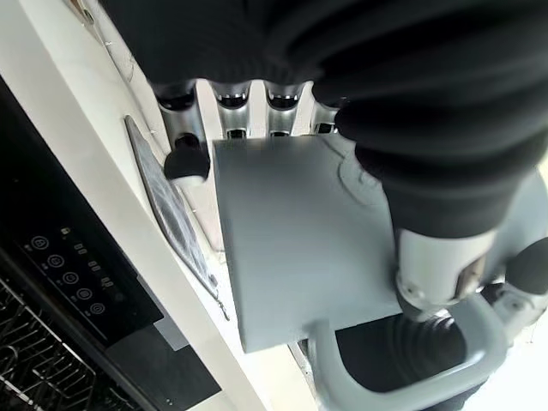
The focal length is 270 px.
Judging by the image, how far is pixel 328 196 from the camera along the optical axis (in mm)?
104

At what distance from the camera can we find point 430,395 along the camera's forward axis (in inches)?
3.66

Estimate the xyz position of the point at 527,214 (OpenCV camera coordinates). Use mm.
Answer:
(120, 4, 122)

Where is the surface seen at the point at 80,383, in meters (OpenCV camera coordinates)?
(-0.284, 0.260, 0.378)

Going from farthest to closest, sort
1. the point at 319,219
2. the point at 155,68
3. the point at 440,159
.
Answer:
the point at 319,219 > the point at 155,68 > the point at 440,159

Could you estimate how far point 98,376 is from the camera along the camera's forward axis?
38.4 centimetres

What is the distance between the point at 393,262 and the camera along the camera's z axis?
3.94 inches

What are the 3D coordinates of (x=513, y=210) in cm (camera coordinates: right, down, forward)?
(10.9, 0.2, 11.8)

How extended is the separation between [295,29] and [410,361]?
0.692 feet

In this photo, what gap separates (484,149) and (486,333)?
0.102 m

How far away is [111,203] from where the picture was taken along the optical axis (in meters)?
0.256

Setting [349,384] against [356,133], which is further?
[349,384]

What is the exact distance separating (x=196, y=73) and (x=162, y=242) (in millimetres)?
238

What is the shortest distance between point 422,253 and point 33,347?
1.662 ft

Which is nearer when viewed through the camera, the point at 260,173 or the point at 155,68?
the point at 155,68

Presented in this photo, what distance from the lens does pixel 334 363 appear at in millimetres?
88

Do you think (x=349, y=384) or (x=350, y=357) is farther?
(x=350, y=357)

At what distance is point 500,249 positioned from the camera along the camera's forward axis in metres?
0.122

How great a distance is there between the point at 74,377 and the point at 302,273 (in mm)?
468

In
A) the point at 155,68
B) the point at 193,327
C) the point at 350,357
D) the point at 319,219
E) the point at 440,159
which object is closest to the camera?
the point at 440,159

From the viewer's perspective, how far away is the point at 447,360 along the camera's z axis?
0.549 ft

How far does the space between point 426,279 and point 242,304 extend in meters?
0.063

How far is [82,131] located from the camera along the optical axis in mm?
233
